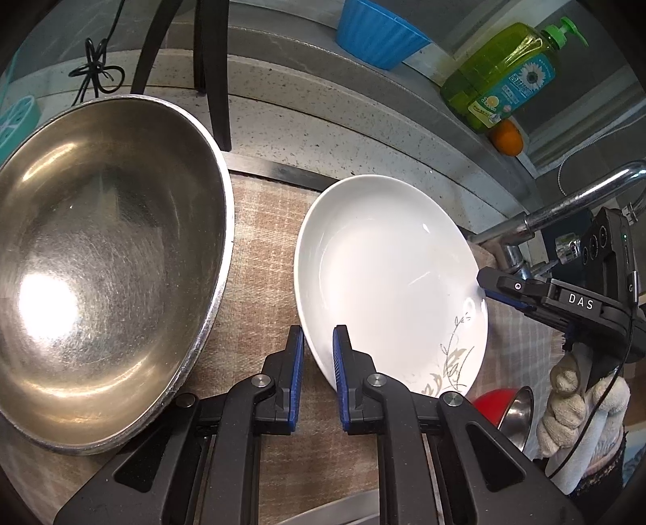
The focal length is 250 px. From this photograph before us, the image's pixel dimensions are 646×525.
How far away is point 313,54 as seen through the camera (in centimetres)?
18.7

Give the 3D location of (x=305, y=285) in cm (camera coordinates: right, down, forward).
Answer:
(-0.8, 1.0, 13.4)

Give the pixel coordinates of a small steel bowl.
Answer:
(521, 411)

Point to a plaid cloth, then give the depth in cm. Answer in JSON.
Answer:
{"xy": [263, 258], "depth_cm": 14.9}

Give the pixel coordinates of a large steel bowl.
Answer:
(101, 275)

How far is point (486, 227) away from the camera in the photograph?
36.1 centimetres

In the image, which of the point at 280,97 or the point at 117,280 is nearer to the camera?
the point at 117,280

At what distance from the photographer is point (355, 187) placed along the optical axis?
0.540 ft

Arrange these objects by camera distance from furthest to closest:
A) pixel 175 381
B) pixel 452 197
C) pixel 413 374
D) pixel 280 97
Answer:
pixel 452 197
pixel 280 97
pixel 413 374
pixel 175 381

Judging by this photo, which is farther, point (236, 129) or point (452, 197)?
point (452, 197)

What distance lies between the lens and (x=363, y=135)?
284 millimetres

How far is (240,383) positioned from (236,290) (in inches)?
2.71

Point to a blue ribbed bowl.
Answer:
(375,30)

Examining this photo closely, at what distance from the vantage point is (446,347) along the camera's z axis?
0.18 metres

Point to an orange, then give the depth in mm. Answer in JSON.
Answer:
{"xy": [506, 137], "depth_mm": 279}

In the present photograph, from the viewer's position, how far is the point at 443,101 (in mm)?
266

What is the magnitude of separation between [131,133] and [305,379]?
15.7cm

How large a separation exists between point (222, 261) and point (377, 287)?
122 mm

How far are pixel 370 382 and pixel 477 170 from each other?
401 millimetres

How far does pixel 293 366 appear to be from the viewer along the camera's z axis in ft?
0.28

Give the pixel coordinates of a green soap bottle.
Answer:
(504, 76)

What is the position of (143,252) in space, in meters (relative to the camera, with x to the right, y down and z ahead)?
(-0.101, -0.009, 0.116)

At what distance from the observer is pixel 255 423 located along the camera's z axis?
0.210ft
